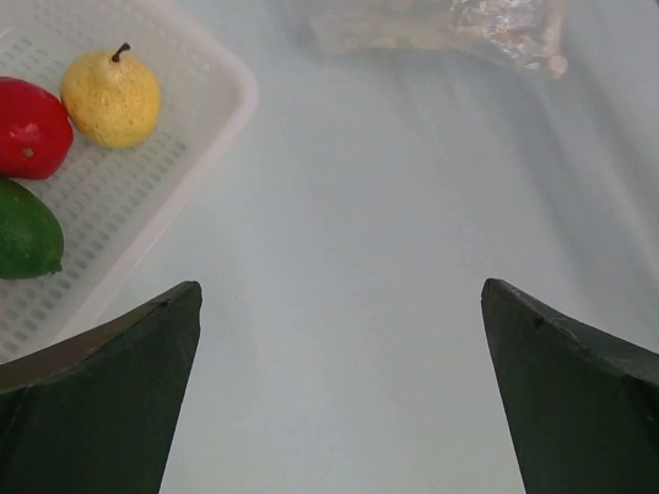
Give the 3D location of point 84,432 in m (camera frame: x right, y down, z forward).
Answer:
(-0.043, 0.032, 0.085)

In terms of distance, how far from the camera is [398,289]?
1.498 feet

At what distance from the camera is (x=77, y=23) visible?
15.40 inches

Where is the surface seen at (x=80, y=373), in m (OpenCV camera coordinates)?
(-0.043, 0.022, 0.083)

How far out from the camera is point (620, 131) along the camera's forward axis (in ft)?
2.005

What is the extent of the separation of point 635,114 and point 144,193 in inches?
24.94

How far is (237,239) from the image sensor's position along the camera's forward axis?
0.422 meters

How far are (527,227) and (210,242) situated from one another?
342 millimetres

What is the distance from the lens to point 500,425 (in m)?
0.455

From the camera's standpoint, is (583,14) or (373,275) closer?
(373,275)

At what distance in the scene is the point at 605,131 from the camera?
1.975 feet

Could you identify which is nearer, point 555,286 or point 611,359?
point 611,359

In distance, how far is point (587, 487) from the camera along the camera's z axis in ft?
0.278

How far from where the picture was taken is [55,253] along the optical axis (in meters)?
0.346

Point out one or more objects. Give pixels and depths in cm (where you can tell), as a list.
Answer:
- zip-top bag (508, 16)
- food (11, 129): 33.0 cm
- white perforated basket (227, 70): 35.4 cm

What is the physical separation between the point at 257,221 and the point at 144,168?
108 millimetres

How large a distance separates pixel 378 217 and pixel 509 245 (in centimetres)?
15.5

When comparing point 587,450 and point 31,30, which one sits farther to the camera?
point 31,30
